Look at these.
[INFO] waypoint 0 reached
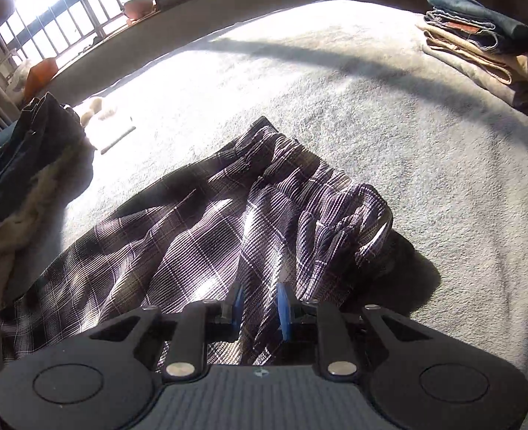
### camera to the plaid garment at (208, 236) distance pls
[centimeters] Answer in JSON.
{"result_cm": 21.7}

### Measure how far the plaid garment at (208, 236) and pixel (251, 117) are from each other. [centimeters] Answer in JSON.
{"result_cm": 19.0}

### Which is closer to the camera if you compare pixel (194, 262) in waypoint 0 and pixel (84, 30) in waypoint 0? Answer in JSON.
{"result": "pixel (194, 262) in waypoint 0"}

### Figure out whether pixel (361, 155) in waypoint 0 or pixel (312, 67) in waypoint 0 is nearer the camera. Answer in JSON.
{"result": "pixel (361, 155) in waypoint 0"}

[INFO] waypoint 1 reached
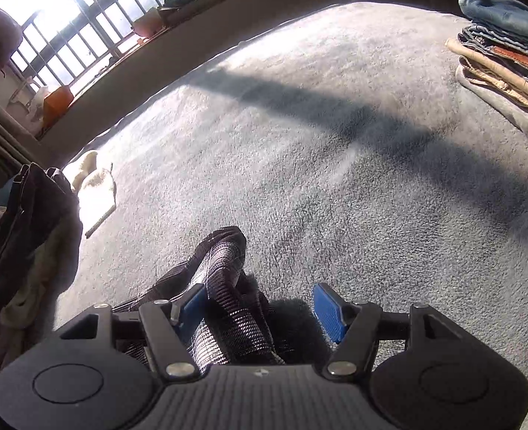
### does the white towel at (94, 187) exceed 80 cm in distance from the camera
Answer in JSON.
{"result": false}

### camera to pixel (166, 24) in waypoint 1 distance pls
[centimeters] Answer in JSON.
{"result_cm": 115.4}

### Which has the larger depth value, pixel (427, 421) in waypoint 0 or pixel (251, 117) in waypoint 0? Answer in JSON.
{"result": "pixel (251, 117) in waypoint 0"}

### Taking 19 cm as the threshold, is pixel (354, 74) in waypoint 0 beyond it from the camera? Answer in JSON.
{"result": true}

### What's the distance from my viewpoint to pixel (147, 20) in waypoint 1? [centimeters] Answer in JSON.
{"result_cm": 127.1}

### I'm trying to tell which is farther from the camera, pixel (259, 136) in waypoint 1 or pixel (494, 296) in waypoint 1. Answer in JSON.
{"result": "pixel (259, 136) in waypoint 1"}

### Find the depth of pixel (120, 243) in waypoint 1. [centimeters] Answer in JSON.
{"result_cm": 33.9}

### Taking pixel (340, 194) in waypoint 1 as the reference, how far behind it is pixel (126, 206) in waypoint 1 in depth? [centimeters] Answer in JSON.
{"result_cm": 15.0}

